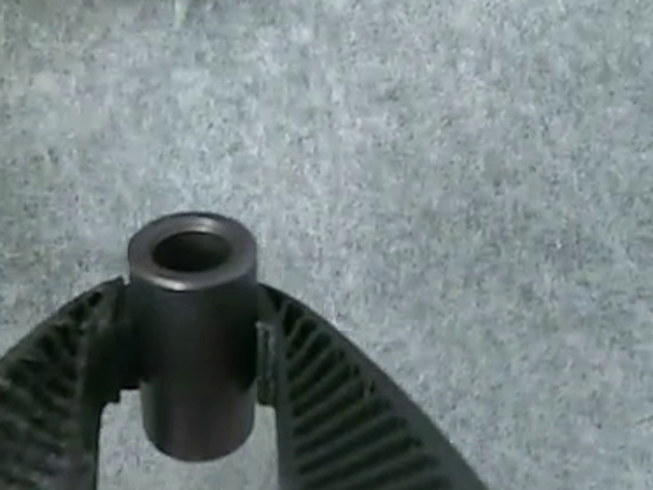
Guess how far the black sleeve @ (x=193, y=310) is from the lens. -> 12.1 cm
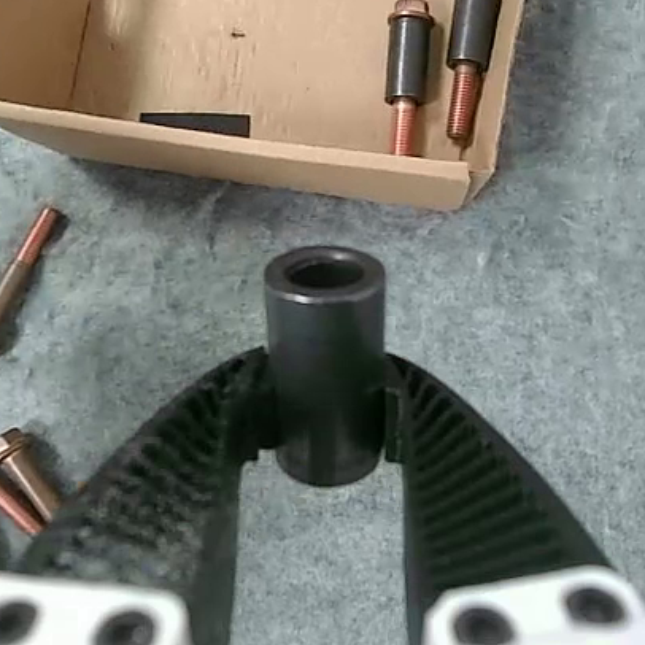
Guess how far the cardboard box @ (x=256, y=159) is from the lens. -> 26.5 cm
